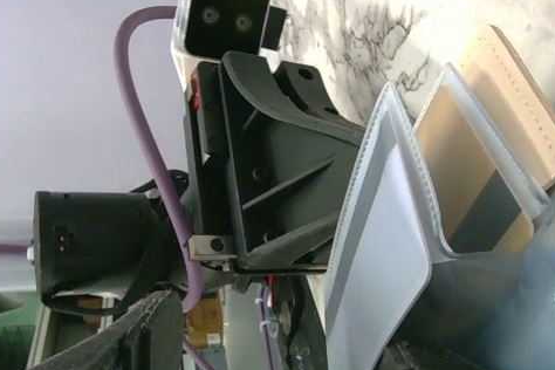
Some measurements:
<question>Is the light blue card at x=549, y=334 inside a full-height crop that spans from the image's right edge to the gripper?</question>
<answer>yes</answer>
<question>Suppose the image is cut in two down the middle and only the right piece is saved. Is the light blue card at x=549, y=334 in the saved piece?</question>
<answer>yes</answer>
